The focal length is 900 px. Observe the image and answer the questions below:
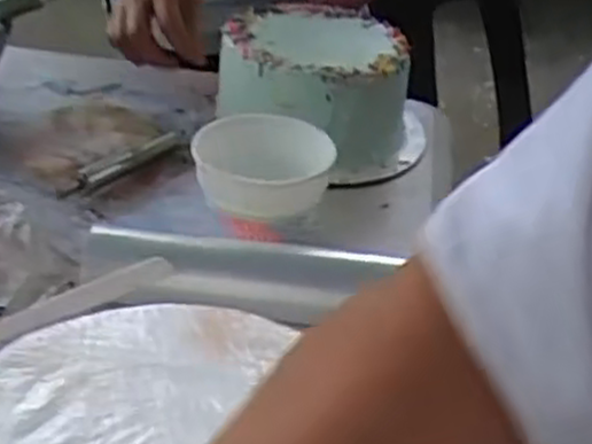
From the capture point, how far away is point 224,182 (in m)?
0.569

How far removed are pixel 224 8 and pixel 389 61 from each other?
42.6 cm

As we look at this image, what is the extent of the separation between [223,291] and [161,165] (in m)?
0.185

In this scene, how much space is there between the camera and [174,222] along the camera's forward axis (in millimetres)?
674

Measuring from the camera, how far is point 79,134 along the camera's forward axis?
0.761 m

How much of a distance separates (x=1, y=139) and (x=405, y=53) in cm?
33.0

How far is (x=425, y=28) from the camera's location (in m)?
1.163

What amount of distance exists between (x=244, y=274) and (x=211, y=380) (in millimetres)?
150

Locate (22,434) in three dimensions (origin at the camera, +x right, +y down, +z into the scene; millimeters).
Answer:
(-112, 87, 380)

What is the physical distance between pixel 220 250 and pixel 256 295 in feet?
0.116

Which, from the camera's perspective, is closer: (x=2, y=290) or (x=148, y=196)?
(x=2, y=290)

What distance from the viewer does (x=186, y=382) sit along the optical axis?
41.1cm

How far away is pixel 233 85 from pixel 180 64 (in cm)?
13.9

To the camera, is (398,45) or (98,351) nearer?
(98,351)

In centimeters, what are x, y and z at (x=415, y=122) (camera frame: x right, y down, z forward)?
(10.8, -9.0, 80.9)

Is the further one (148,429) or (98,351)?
(98,351)

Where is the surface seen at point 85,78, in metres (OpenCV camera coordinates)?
(-0.193, -0.132, 0.843)

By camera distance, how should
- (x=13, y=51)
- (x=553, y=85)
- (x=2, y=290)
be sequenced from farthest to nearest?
(x=553, y=85) → (x=13, y=51) → (x=2, y=290)

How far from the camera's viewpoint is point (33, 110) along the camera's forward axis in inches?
31.34

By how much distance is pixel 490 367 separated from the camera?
266mm

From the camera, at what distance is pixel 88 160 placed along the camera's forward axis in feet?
2.342

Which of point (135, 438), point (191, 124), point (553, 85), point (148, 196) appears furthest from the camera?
point (553, 85)

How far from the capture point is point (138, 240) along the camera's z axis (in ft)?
1.853
